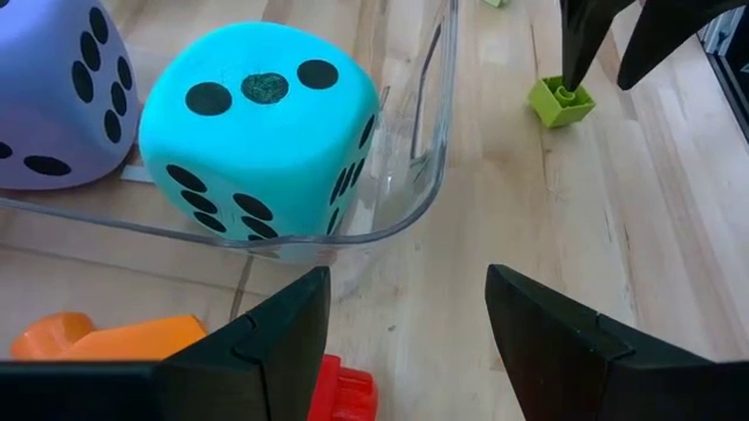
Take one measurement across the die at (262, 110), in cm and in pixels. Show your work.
Physical size: about 10.1 cm
Endpoints: (218, 234), (292, 28)
Size in the image = sqrt((292 - 218)^2 + (234 - 28)^2) = 219 px
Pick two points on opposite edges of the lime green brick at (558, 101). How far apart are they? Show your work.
Physical size: about 4.2 cm
Endpoints: (538, 81), (578, 121)
Size in the image = sqrt((578 - 538)^2 + (121 - 81)^2) = 57 px
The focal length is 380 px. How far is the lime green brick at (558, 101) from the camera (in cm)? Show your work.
Depth = focal length * physical size / size in the image = 380 * 4.2 / 57 = 28.0 cm
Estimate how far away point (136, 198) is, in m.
0.205
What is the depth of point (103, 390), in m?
0.035
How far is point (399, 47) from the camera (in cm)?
29.5
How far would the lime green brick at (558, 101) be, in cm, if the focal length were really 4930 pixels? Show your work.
Depth = focal length * physical size / size in the image = 4930 * 4.2 / 57 = 363.3 cm
